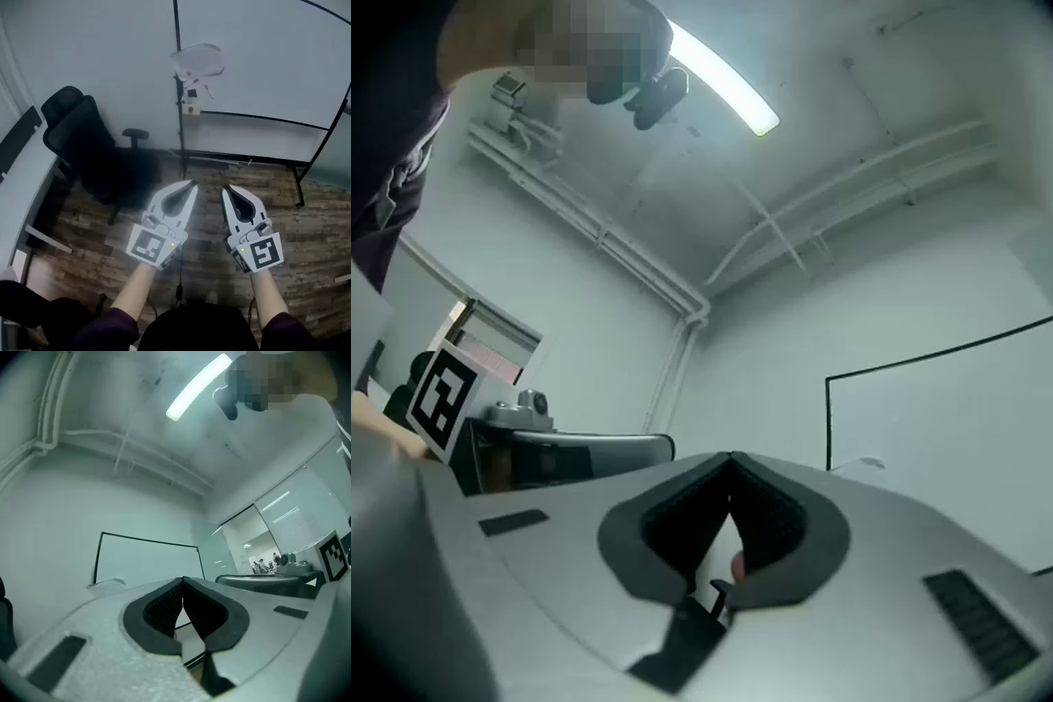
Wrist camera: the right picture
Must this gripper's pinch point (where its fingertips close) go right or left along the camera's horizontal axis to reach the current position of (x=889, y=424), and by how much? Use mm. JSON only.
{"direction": "right", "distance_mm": 727}

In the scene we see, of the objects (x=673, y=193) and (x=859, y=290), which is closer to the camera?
(x=859, y=290)

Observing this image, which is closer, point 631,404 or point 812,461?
point 812,461

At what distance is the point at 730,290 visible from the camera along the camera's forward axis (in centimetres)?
299.0

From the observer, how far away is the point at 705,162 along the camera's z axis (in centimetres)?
169.5

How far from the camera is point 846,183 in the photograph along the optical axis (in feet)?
4.532

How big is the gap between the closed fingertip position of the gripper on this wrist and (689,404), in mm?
2309

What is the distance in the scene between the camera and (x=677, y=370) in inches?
92.92

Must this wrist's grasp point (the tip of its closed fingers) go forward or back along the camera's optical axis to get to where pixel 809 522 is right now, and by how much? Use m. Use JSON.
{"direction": "back", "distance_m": 0.061}

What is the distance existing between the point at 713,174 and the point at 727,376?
2149 mm

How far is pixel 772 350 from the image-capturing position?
1816 millimetres

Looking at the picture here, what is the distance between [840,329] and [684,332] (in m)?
1.796

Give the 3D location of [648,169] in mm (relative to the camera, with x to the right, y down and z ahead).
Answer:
(-636, -1994, 1846)

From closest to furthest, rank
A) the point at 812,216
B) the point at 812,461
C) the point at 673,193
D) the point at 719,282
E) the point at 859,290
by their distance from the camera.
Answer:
the point at 812,461
the point at 859,290
the point at 812,216
the point at 673,193
the point at 719,282

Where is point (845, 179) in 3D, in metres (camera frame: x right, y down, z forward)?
(1.230, -1.561, 1.257)

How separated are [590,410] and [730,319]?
193.2 cm

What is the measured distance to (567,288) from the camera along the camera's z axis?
1.821 meters

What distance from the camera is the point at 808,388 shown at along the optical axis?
53.00 inches

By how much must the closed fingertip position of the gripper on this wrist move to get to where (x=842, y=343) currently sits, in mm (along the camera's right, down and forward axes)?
(1006, -109, 1185)

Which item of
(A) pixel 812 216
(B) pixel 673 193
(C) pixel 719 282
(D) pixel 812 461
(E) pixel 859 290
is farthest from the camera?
(C) pixel 719 282

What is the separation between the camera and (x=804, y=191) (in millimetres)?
1655

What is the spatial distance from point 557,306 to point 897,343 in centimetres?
270.1

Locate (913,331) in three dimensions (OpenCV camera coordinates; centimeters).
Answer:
(131.0, -12.7, 90.0)

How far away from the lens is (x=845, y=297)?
144.5 cm

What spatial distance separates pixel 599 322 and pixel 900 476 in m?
2.383

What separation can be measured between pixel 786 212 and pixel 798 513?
99.55 inches

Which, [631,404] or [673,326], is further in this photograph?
[673,326]
